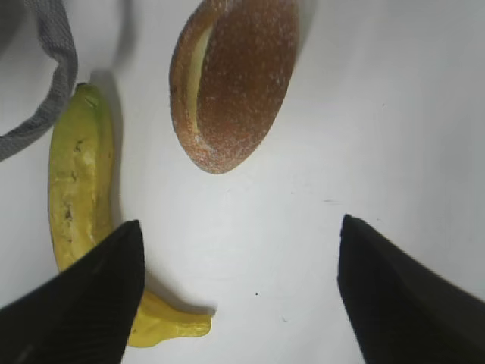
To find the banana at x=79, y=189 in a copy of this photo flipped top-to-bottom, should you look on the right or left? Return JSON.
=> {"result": "left"}
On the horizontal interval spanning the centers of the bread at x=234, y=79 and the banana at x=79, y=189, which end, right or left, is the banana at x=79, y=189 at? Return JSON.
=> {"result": "left"}
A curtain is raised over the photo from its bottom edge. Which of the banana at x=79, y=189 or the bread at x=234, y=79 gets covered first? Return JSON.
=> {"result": "the banana"}
